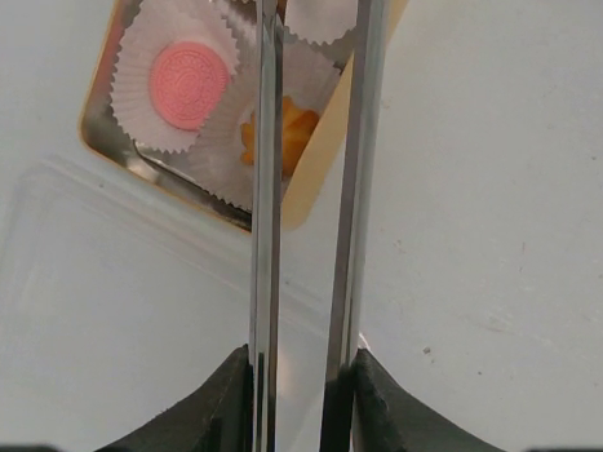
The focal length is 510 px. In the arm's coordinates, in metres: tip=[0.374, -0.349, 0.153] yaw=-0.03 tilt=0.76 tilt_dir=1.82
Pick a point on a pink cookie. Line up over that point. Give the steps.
Pink cookie: at (190, 75)
Going straight down, the gripper lands at: (367, 292)
Offset right in the image ~ -0.092 m
Offset up in the image ~ 0.115 m
Image right, in the arm's axes = (cos(yaw), sin(yaw)) = (cos(-0.03), sin(-0.03)) = (1.000, -0.030)
Image up, in the arm's axes = (-sin(yaw), cos(yaw)) = (0.030, 1.000)
Move = offset right * image right + offset up * image up = -0.092 * (1.000, -0.030) + 0.115 * (0.030, 1.000) = (-0.089, 0.118) m
New position = tip + move = (0.374, -0.349) + (-0.089, 0.118) = (0.285, -0.231) m
Length of the move = sqrt((-0.089)**2 + 0.118**2) = 0.148 m
Lined up to begin with (within 0.02 m)? 0.148 >= 0.02, so no
